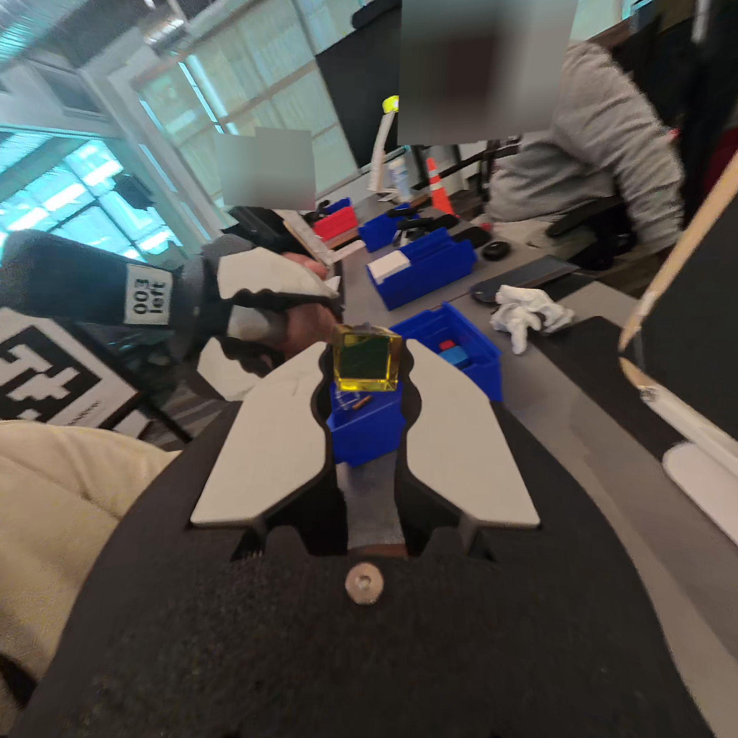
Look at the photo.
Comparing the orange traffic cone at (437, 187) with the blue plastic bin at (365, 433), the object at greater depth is the orange traffic cone.
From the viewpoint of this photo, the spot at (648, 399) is 25.7 cm away.
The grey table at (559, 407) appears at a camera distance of 43.6 cm.
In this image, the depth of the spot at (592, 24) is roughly 377.4 cm.
